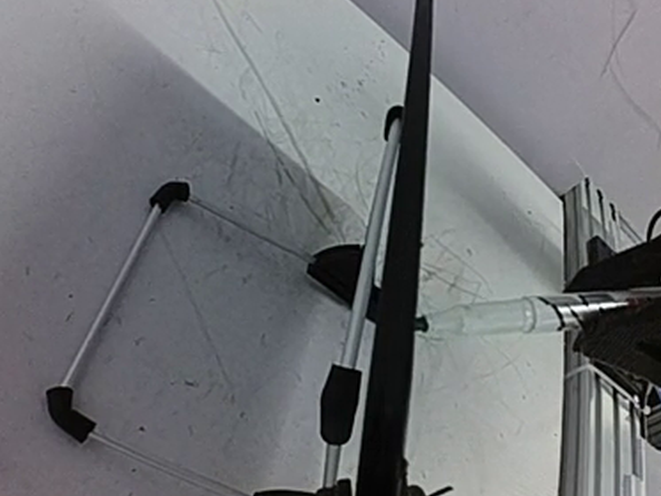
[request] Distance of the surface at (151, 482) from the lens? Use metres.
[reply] 0.247 meters
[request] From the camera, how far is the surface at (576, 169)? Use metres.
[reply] 0.685 meters
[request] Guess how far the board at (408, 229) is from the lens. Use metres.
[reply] 0.105 meters
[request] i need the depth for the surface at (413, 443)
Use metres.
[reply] 0.352 meters
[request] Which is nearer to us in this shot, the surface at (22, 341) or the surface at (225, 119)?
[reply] the surface at (22, 341)
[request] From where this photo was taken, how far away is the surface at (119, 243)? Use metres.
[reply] 0.300 meters
